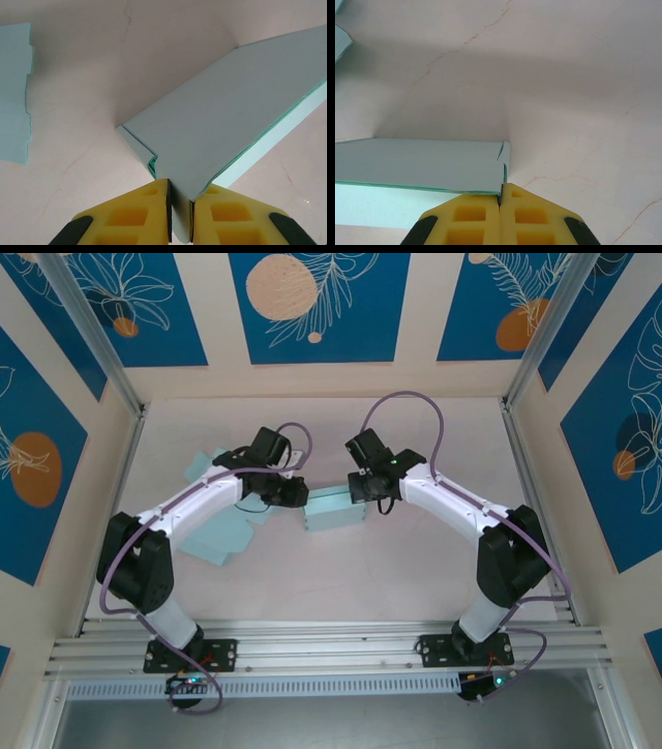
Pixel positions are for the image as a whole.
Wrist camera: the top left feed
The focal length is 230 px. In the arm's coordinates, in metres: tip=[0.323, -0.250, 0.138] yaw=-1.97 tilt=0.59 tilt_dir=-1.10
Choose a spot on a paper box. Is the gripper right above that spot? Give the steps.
Paper box: at (240, 107)
Going straight down, the gripper lands at: (181, 190)
Offset right in the image ≈ 0.034 m
Offset up in the image ≈ 0.034 m
Image right, in the arm's axes = (cos(yaw), sin(yaw)) = (cos(-1.97), sin(-1.97)) = (-0.389, -0.921)
Image up, in the arm's axes = (-sin(yaw), cos(yaw)) = (0.921, -0.389)
Move = offset right × image right + offset up × image up = 0.034 × (-0.389, -0.921) + 0.034 × (0.921, -0.389) = (0.018, -0.045) m
New position = tip + move = (0.323, -0.250) + (0.018, -0.045) = (0.341, -0.295) m
Length of the move = √(0.018² + (-0.045)²) = 0.048 m
Lined up (within 0.02 m)? 0.048 ≥ 0.02, so no
